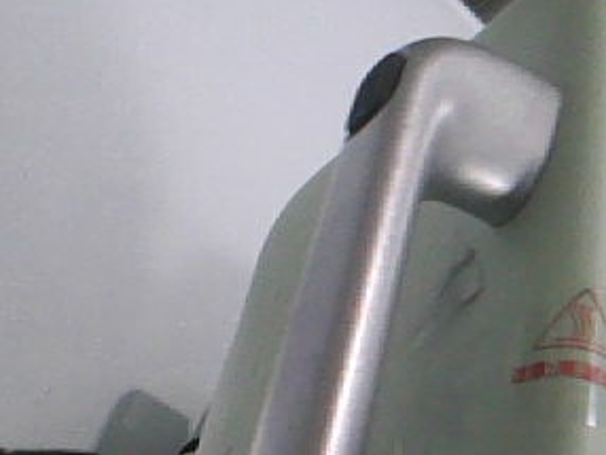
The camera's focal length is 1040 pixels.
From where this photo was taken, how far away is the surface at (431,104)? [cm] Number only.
18
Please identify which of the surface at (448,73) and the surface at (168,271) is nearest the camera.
surface at (448,73)
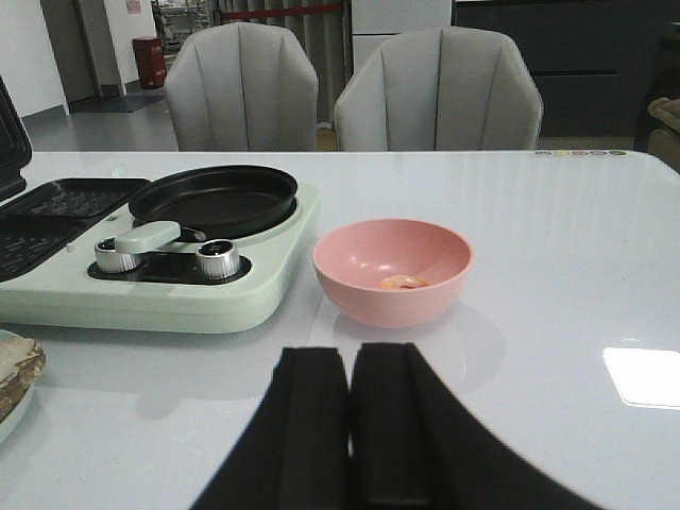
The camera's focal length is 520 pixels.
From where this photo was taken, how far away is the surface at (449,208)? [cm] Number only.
66
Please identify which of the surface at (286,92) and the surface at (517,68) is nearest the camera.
surface at (517,68)
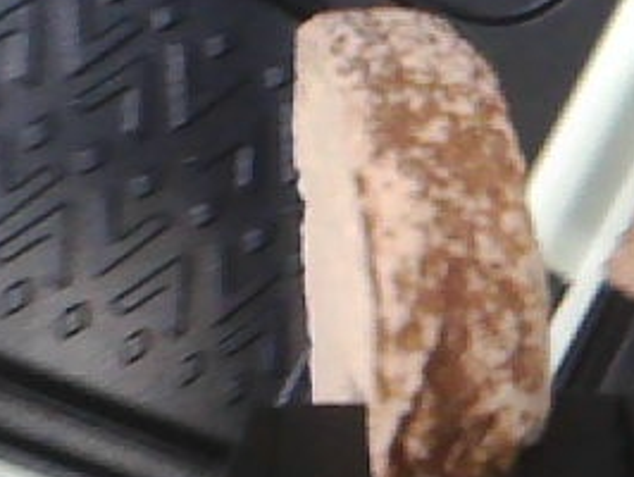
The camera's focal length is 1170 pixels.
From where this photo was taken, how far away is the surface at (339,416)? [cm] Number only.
12
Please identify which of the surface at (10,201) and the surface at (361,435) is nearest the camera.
surface at (361,435)
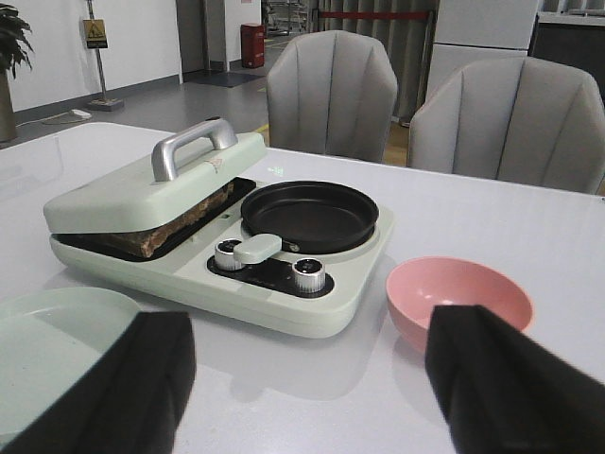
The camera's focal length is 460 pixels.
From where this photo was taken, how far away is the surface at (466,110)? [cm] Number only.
127
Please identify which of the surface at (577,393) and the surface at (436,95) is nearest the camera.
surface at (577,393)
